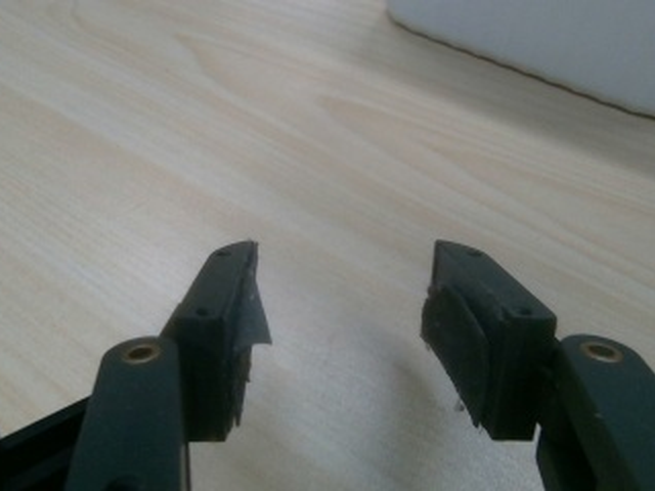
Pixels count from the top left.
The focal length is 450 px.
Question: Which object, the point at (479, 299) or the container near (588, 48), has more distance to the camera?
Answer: container near (588, 48)

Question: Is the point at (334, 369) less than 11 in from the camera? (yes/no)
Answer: yes

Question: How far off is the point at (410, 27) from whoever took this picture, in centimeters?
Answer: 21.1

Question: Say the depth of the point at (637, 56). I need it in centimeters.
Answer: 16.5

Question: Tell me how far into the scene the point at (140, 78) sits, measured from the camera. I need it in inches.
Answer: 7.6

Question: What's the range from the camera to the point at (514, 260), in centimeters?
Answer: 14.4

